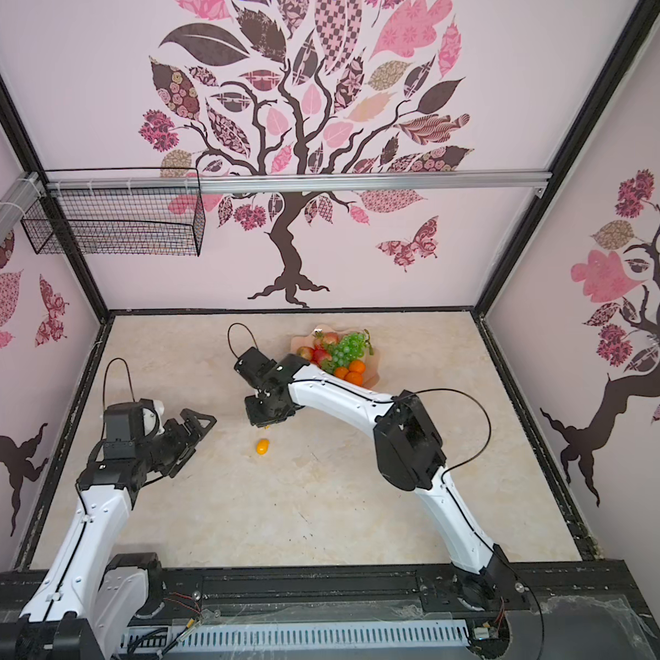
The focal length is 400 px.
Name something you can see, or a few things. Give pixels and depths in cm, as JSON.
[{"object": "black base frame", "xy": [543, 620], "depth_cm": 69.3}]
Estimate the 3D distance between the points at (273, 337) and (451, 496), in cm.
67.2
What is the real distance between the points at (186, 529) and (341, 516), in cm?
33.2
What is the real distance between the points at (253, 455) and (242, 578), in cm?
25.2
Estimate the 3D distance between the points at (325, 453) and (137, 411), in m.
0.472
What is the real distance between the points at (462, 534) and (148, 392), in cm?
78.6
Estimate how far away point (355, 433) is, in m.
0.978
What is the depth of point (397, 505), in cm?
87.3
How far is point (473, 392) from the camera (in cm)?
105.3
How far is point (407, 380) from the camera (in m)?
1.078
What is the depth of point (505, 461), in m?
0.930
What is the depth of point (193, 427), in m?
0.731
